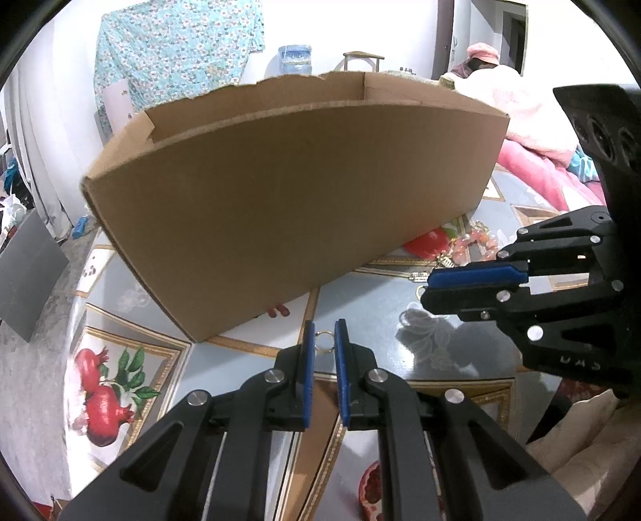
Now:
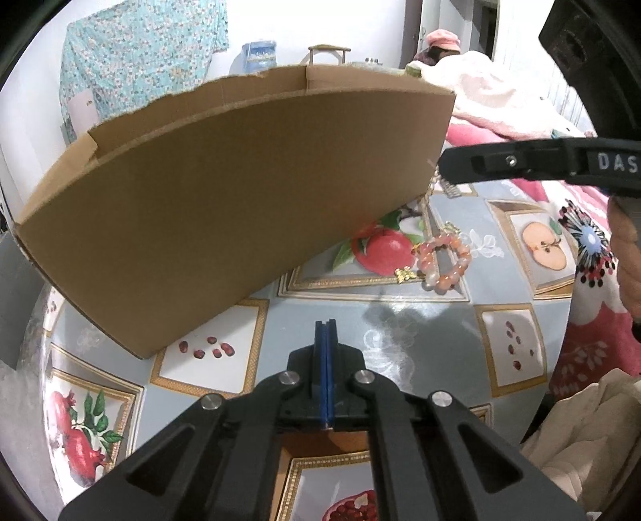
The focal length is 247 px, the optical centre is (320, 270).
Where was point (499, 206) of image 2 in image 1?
[524, 211]
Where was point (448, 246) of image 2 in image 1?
[479, 241]
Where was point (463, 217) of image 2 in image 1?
[492, 218]
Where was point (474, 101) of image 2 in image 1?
hidden
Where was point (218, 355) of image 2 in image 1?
[273, 315]
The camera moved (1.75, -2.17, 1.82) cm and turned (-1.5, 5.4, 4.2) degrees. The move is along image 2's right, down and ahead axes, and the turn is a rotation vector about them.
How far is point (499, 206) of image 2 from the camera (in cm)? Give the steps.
In image 1: (524, 211)
Lens distortion: too large to triangulate
Depth by eye ≈ 21.9 cm
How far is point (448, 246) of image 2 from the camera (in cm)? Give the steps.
In image 1: (479, 241)
Lens distortion: too large to triangulate
Depth by eye ≈ 18.4 cm
